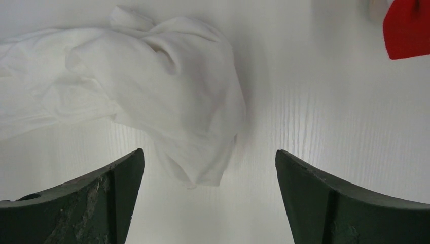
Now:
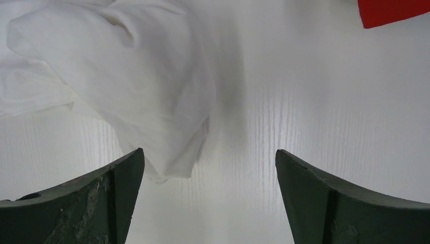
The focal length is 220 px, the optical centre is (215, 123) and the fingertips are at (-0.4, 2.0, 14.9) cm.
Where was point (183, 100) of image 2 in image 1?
[216, 118]
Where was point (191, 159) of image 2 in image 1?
[221, 170]
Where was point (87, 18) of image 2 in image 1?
[136, 47]
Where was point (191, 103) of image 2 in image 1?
[223, 121]
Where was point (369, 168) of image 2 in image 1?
[388, 174]
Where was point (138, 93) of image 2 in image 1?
[176, 112]
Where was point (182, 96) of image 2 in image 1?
[216, 115]
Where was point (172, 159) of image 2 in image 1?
[204, 169]
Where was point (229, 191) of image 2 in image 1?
[254, 198]
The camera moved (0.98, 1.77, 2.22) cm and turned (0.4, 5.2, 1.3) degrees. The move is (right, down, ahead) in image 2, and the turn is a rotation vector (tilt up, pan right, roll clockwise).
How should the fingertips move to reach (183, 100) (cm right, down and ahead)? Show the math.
In image 1: (216, 118)
Lens distortion: small
With the camera's turn undone = (216, 118) rotated by (-0.4, -5.2, -1.3) degrees = (196, 120)
Parallax in y = 120 - 100 = 20 px
Pixels from centre = 120 - 123 = -3 px
Depth = (focal length * move down - pixels from centre * move ahead) / parallax = (220 * 1.77 - (-3) * 2.22) / 20 = (389.4 - (-6.66)) / 20 = 396.06 / 20 = 19.8 cm
Right of the camera = (x - centre x) * depth / focal length = (183 - 215) * 19.8 / 220 = -2.9 cm
Down from the camera = (y - centre y) * depth / focal length = (100 - 123) * 19.8 / 220 = -2.1 cm
From the fingertips = (right, down, depth) - fingertips = (-2.9, -2.1, 19.8) - (-0.4, 2.0, 14.9) = (-2.5, -4.1, 4.9) cm
Between the fingers? no
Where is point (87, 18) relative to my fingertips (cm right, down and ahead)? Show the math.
In image 1: (136, 47)
Lens distortion: small
With the camera's turn undone = (136, 47) rotated by (-0.4, -5.2, -1.3) degrees = (111, 48)
Parallax in y = 48 - 18 = 30 px
Pixels from centre = 48 - 123 = -75 px
Depth = (focal length * move down - pixels from centre * move ahead) / parallax = (220 * 1.77 - (-75) * 2.22) / 30 = (389.4 - (-166.5)) / 30 = 555.9 / 30 = 18.5 cm
Right of the camera ~ -10.9 cm
Down from the camera ~ -8.9 cm
From the fingertips = (right, down, depth) - fingertips = (-10.9, -8.9, 18.5) - (-0.4, 2.0, 14.9) = (-10.5, -10.9, 3.6) cm
Between the fingers? no
